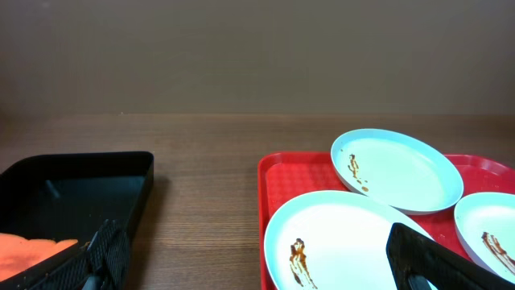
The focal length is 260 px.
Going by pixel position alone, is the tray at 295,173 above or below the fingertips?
The tray at 295,173 appears above the fingertips in the photo.
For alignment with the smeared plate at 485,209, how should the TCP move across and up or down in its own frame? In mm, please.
The alignment correction needed for the smeared plate at 485,209 in gripper coordinates is 302mm to the right and 154mm down.
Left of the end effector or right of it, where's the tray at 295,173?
To line up with the tray at 295,173, the gripper must shift right.
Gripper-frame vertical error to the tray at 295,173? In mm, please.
For the arm to point straight at the tray at 295,173, its up/down shift in gripper coordinates is 148mm down.
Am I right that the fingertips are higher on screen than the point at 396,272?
Yes.
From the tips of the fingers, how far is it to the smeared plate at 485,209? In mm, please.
Distance from the fingertips to the smeared plate at 485,209: 394mm.
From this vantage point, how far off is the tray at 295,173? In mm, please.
In this image, the depth of the tray at 295,173 is roughly 412mm.
